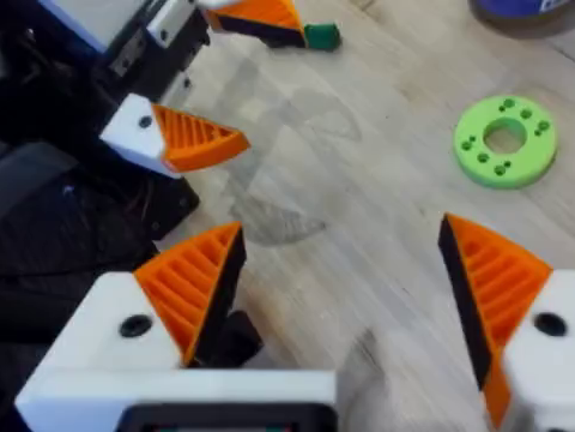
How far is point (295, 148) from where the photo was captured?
48.7 cm

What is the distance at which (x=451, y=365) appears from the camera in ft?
1.194

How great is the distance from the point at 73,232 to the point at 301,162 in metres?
0.313

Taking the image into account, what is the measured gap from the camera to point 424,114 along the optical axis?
443 mm

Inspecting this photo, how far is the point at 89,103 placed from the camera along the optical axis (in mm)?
348

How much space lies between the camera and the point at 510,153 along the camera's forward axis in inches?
15.54

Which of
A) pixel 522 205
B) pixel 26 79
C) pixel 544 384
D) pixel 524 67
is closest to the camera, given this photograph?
pixel 544 384

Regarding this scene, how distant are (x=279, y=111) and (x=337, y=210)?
0.146 meters

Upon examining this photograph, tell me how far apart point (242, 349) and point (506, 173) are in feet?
0.950

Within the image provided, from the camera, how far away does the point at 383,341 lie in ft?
1.280

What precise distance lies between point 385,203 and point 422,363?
5.99 inches

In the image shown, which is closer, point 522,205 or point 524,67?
point 522,205

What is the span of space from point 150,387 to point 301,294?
0.983ft

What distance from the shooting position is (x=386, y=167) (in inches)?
17.34

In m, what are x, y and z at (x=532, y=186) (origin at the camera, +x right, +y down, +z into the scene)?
(0.224, -0.027, 0.383)

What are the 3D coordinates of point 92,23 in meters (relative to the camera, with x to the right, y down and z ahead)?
(-0.137, -0.137, 0.323)

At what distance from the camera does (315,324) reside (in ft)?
1.370

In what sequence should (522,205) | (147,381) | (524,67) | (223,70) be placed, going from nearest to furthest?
(147,381)
(522,205)
(524,67)
(223,70)

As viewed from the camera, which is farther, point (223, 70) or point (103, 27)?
point (223, 70)

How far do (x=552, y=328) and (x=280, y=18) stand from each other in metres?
0.293

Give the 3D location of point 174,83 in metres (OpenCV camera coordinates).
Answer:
(-0.091, -0.107, 0.363)

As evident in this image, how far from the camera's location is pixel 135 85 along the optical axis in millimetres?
343

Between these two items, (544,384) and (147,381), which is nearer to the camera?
(544,384)
